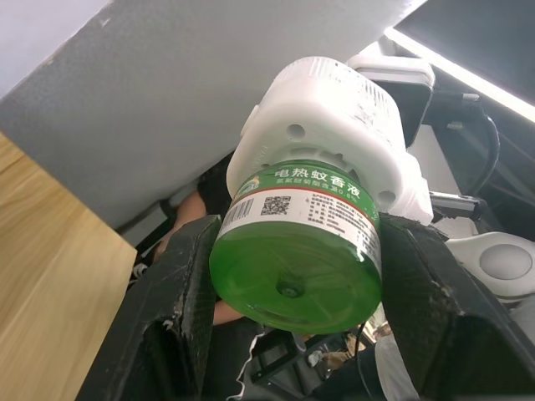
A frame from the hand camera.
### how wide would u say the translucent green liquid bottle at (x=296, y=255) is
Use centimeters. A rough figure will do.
4

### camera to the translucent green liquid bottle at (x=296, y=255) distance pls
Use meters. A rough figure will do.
0.07

